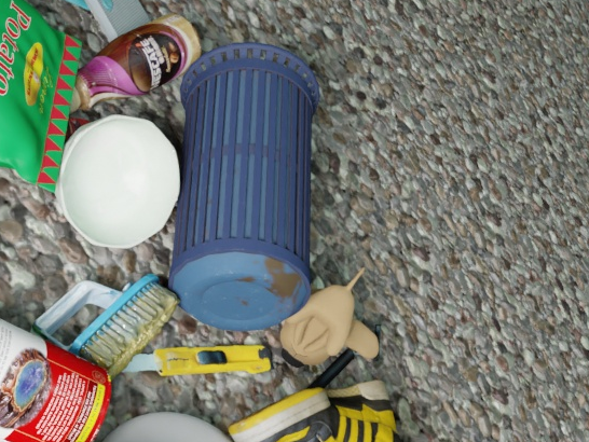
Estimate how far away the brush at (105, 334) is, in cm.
84.7
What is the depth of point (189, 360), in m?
0.910
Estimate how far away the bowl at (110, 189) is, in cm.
88.5
